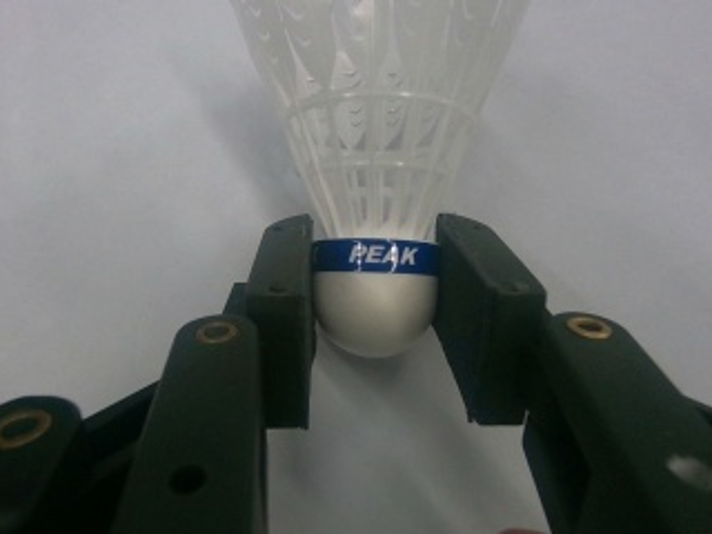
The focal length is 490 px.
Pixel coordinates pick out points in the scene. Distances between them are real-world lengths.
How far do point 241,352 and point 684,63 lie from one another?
0.497 ft

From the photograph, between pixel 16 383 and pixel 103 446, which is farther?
pixel 16 383

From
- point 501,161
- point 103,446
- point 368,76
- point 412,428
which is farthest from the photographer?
point 501,161

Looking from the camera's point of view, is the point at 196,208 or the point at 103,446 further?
the point at 196,208

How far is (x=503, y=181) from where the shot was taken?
0.422 ft

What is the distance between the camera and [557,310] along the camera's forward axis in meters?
0.118

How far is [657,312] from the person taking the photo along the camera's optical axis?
0.392 ft

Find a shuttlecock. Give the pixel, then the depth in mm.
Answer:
[379, 167], 94 mm

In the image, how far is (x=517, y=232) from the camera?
12.5 cm

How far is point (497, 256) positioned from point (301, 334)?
0.038 metres

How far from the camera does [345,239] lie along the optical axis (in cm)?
9.6

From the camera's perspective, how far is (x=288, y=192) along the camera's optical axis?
0.125m

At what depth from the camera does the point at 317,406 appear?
0.110 meters

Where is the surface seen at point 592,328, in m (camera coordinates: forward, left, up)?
(0.077, -0.037, -0.010)

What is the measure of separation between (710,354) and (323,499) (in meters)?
0.096

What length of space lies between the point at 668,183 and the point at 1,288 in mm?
172

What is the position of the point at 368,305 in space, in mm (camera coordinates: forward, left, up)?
(94, -2, -8)

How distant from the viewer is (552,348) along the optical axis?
7.3 cm
